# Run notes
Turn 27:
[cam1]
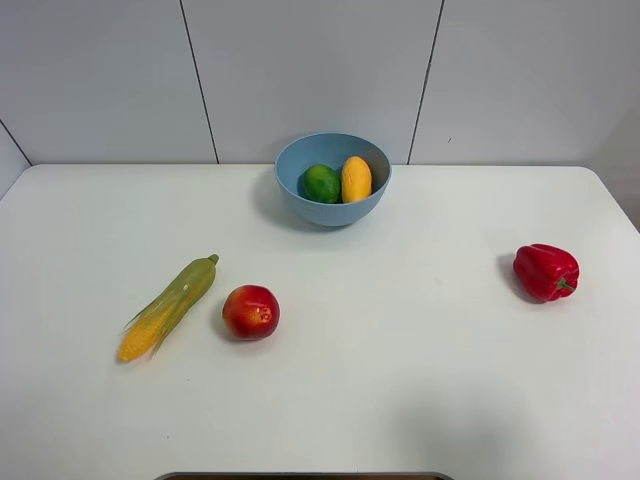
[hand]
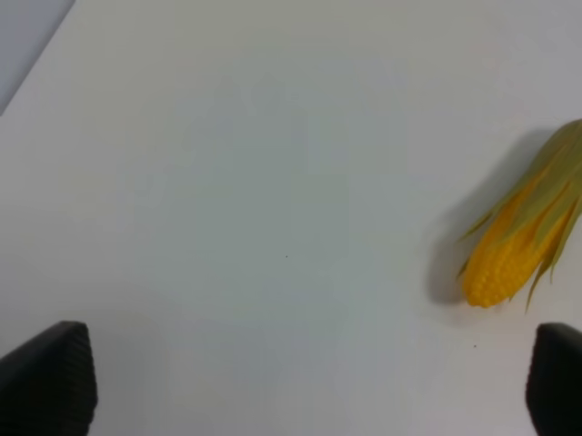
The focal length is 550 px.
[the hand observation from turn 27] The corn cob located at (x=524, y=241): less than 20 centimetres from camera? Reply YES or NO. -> NO.
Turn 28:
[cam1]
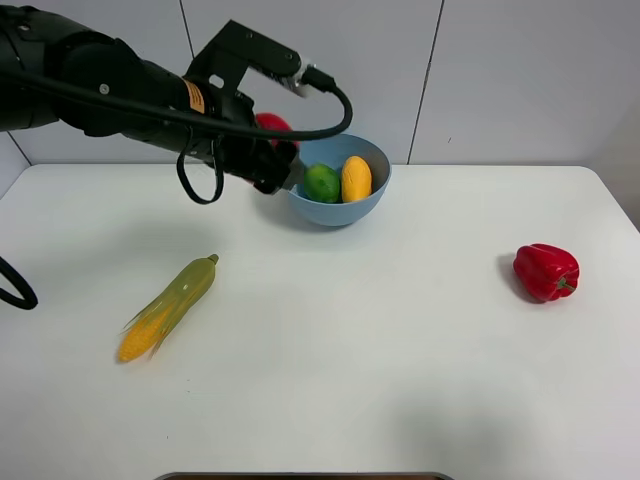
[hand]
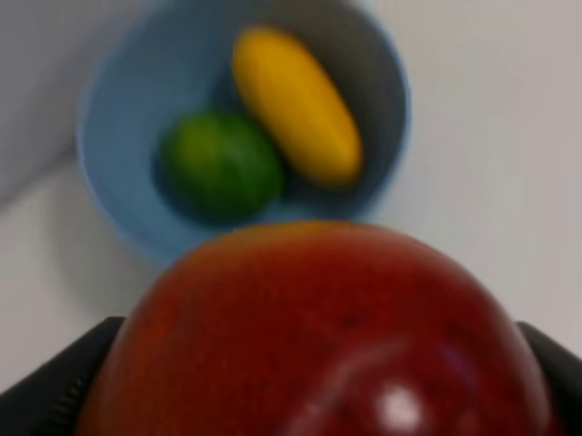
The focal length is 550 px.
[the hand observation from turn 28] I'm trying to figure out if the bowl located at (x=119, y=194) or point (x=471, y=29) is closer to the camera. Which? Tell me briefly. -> The bowl located at (x=119, y=194), by the look of it.
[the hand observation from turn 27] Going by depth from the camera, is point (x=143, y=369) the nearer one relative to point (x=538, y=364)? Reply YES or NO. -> NO.
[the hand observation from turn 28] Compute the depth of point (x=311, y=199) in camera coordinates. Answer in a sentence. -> The depth is 38.5 centimetres.
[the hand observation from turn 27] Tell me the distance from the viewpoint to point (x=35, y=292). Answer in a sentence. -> The depth is 38.4 centimetres.
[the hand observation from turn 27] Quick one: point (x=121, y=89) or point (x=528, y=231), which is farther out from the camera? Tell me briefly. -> Probably point (x=121, y=89).
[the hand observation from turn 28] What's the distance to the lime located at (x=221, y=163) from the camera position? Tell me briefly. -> Somewhere near 34.5 centimetres.
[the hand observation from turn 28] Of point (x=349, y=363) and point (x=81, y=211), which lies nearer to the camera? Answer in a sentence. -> That's point (x=349, y=363).
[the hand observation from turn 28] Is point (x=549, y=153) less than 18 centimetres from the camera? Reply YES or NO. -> NO.
